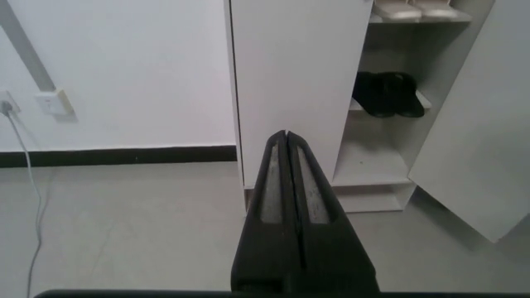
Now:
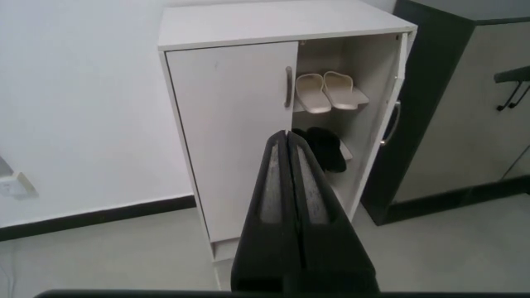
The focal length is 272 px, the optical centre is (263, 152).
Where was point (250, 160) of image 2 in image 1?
[309, 72]
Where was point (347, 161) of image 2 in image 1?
[425, 108]
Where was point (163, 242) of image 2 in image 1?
[194, 190]
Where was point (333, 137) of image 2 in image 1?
[408, 81]
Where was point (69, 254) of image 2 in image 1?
[99, 188]
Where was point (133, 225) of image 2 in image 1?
[166, 170]
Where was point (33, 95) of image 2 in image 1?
out of view
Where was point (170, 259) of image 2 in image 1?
[199, 208]
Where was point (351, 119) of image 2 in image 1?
[437, 55]
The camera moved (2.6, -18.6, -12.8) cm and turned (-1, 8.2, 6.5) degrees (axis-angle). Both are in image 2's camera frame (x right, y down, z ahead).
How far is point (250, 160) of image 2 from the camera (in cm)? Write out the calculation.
In image 1: (309, 72)
Lens distortion: small
With the camera's turn undone = (309, 72) rotated by (1, -8.2, -6.5) degrees = (260, 65)
Disparity in y = 65 - 160 = -95 px
Pixels from centre = 65 - 152 = -87 px
Depth = (focal length · move down - pixels from centre · move ahead) / disparity = (272 · (-18.6) - (-87) · (-12.8)) / (-95) = (-5059.2 - 1113.6) / (-95) = -6172.8 / (-95) = 65.0 cm
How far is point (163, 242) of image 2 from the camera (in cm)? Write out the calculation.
In image 1: (194, 190)
Lens distortion: small
With the camera's turn undone = (194, 190) rotated by (1, -8.2, -6.5) degrees = (156, 197)
Disparity in y = 197 - 242 = -45 px
Pixels from centre = 197 - 152 = 45 px
Depth = (focal length · move down - pixels from centre · move ahead) / disparity = (272 · (-18.6) - 45 · (-12.8)) / (-45) = (-5059.2 - (-576)) / (-45) = -4483.2 / (-45) = 99.6 cm
